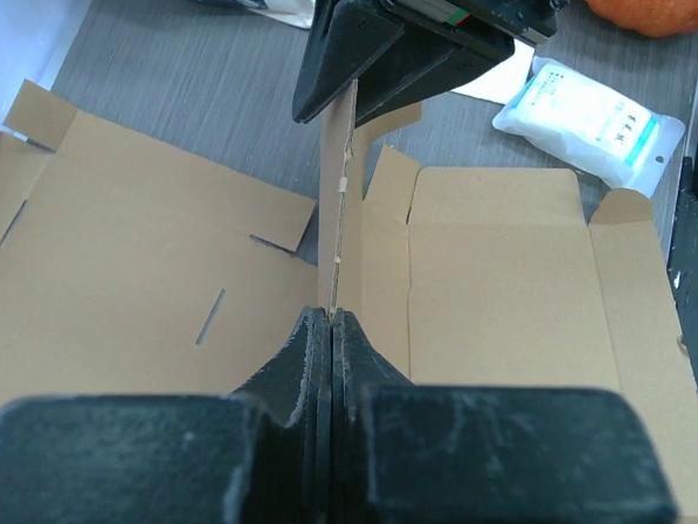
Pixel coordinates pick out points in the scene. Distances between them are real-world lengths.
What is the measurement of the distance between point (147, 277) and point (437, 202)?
0.310m

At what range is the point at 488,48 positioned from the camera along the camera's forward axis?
0.536 ft

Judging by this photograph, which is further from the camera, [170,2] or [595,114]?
[170,2]

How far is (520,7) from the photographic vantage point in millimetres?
152

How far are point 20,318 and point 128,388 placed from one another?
0.143 m

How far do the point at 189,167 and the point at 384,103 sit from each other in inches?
14.12

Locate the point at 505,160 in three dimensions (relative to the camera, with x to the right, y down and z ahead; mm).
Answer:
(163, -105, 480)

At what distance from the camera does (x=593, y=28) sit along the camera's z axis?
0.509m

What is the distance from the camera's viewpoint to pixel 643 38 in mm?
503

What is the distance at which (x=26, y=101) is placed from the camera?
1.546ft

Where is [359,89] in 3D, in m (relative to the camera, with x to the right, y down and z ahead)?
(0.004, -0.072, 0.192)

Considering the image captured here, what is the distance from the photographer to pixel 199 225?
0.481 m

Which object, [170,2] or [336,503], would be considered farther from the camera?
[170,2]

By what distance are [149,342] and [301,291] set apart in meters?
0.162

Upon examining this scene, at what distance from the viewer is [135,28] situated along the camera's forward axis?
0.545 meters

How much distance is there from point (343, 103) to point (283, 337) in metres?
0.303

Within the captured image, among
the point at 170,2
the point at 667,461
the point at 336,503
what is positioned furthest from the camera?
the point at 170,2

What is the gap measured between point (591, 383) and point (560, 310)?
0.232 ft

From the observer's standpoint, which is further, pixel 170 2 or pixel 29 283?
pixel 170 2

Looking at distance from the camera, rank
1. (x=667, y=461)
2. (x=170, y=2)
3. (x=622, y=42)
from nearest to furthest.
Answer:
(x=667, y=461) < (x=622, y=42) < (x=170, y=2)

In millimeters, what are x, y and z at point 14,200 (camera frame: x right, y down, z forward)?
(-370, -68, 496)

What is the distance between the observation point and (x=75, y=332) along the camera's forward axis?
462 mm

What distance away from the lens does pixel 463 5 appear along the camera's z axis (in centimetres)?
14.2
